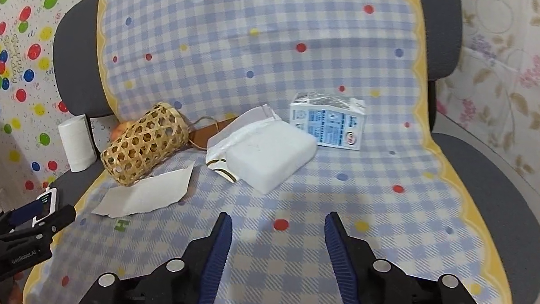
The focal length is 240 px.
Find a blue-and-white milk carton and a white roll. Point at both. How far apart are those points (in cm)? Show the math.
Blue-and-white milk carton: pixel (328, 121), depth ≈ 33.4 cm
White roll: pixel (77, 142), depth ≈ 35.6 cm
Offset across the image ≈ 46.7 cm
Depth offset = 35.6 - 33.4 = 2.2 cm
Straight-line distance = √(offset across the image² + depth offset²) = √(46.7² + 2.2²) = 46.8 cm
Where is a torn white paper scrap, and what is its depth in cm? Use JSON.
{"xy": [146, 196], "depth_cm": 29.1}
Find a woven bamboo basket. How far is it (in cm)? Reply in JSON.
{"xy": [146, 142], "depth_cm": 31.5}
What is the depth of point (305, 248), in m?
0.213
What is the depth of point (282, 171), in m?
0.277
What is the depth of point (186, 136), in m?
0.373
